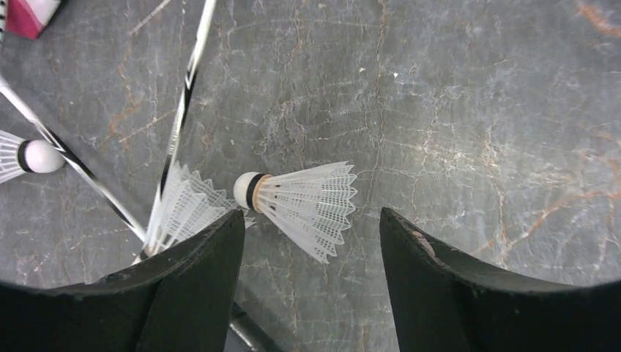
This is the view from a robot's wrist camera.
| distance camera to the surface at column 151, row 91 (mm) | 253 |
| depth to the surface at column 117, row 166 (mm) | 254 |
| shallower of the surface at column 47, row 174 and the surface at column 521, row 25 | surface at column 521, row 25 |
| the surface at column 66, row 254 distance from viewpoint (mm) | 258 |
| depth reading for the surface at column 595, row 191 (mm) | 201 |
